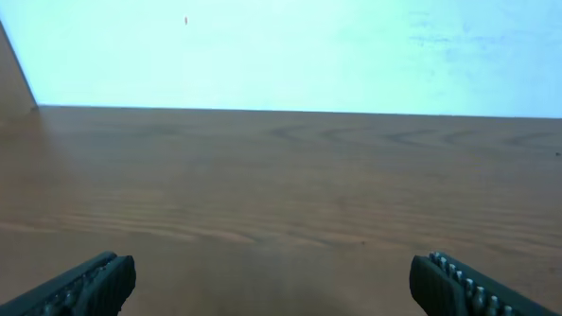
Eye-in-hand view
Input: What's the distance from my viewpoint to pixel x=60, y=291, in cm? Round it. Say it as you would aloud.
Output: Seven centimetres.
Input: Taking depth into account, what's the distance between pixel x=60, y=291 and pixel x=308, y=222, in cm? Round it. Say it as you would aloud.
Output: Thirty centimetres.
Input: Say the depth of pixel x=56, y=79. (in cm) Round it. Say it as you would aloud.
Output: Sixty-two centimetres.
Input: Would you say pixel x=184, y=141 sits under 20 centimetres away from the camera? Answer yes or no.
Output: No.
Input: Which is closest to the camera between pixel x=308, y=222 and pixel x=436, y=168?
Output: Pixel x=308, y=222.
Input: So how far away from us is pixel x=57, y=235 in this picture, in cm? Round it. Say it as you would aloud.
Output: Thirty-three centimetres.
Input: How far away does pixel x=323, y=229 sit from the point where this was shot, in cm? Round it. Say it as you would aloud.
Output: Thirty-four centimetres.
